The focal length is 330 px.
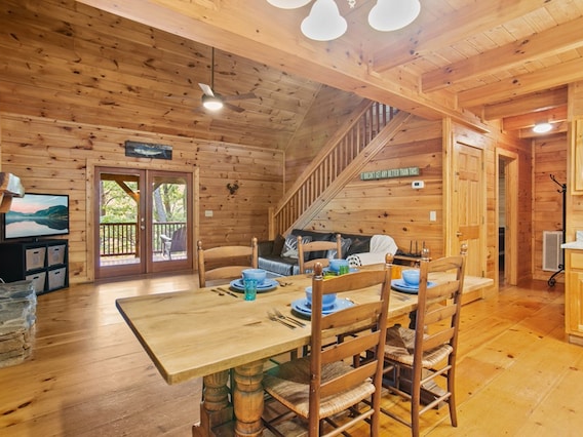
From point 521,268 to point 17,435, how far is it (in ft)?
22.4

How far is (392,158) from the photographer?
189 inches

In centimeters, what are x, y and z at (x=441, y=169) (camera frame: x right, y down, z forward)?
(187, -61, 422)

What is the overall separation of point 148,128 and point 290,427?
19.5ft

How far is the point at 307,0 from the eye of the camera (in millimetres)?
1553

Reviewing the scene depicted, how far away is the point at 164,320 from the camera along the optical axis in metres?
1.42

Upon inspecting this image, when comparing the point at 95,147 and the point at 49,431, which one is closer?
the point at 49,431

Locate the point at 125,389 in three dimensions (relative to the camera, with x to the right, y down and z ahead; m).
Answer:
(-1.15, 1.18, 2.26)

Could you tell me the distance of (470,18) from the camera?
2.47 metres

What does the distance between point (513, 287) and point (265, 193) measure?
16.5ft

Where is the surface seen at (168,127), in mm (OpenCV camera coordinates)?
(-2344, -1731, 6251)

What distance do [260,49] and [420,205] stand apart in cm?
304

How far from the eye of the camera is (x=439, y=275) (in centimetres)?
250

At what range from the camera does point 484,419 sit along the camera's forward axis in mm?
2037

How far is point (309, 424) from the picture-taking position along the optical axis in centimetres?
128

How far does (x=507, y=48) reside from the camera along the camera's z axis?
3.06 meters

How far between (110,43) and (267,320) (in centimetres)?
494

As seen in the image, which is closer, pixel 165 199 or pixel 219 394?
pixel 219 394

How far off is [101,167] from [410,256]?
17.3 ft

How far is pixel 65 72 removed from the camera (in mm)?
4728

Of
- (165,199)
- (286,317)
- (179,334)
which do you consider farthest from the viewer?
(165,199)

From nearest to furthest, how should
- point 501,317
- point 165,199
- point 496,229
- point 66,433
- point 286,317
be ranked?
point 286,317, point 66,433, point 501,317, point 496,229, point 165,199

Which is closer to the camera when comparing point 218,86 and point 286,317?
point 286,317
